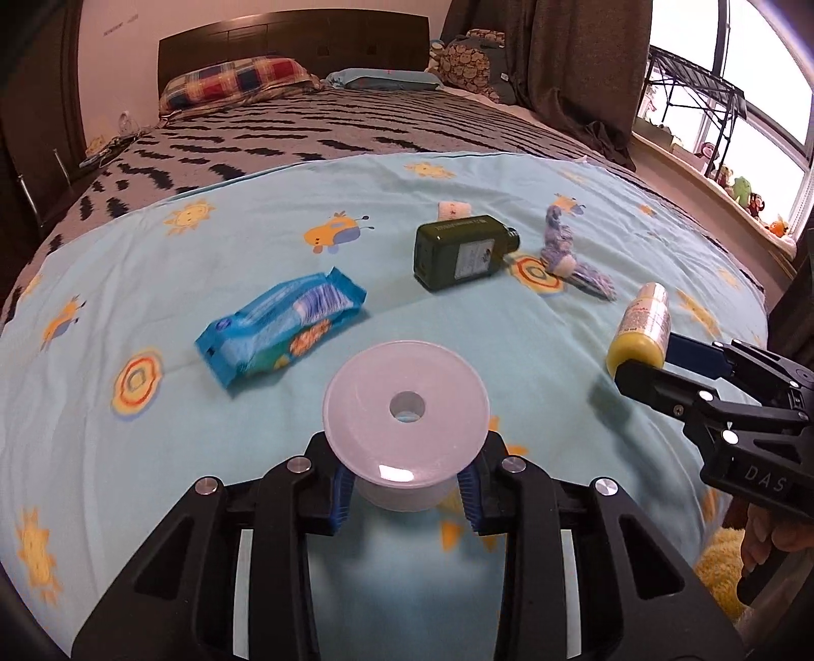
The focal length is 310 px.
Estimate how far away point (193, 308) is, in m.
0.180
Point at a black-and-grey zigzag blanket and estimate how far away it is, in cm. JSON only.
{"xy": [355, 127], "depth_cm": 53.0}
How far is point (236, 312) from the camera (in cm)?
16.4
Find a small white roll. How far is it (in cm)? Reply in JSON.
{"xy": [455, 210], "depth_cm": 23.1}
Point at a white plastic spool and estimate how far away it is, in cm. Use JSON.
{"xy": [405, 403], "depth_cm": 9.3}
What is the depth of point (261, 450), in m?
0.126
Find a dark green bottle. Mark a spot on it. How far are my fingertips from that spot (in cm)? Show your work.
Where the fingertips would meet: pixel (406, 409), depth ≈ 13.1 cm
Dark green bottle: pixel (460, 251), depth ≈ 19.5 cm
Forward = object depth - fingertip depth = 19.5 - 13.1 = 6.4 cm
Right of the fingertips ≈ 3.4 cm
Down from the fingertips ≈ -8.4 cm
Total distance = sqrt(forward^2 + right^2 + down^2) = sqrt(6.4^2 + 3.4^2 + (-8.4)^2) = 11.1 cm
